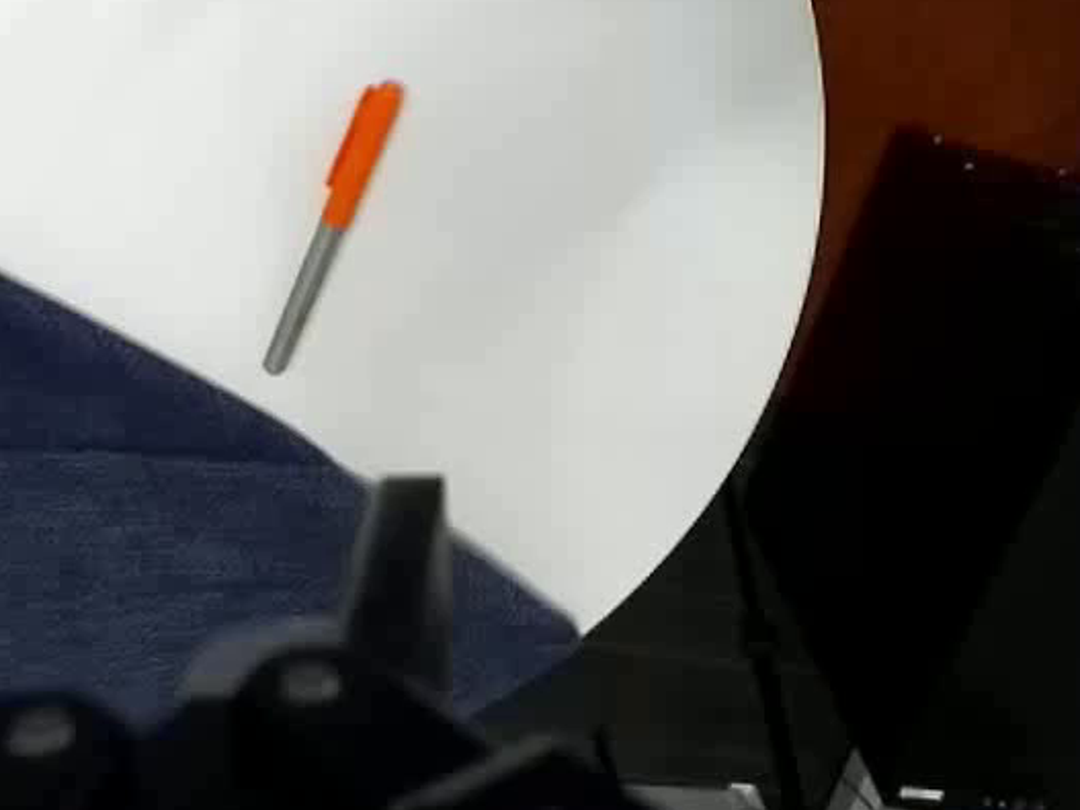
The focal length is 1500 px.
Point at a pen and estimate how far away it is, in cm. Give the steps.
Position in the image: (363, 140)
Opposite edges: (267, 372), (388, 82)
Span in the image = sqrt((388 - 267)^2 + (372 - 82)^2) = 314 px
Physical span ≈ 13.6 cm
Distance = focal length * physical span / span in the image = 1500 * 13.6 / 314 = 65.0 cm
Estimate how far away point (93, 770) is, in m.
0.10
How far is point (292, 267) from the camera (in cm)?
62.7
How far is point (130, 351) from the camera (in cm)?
62.6
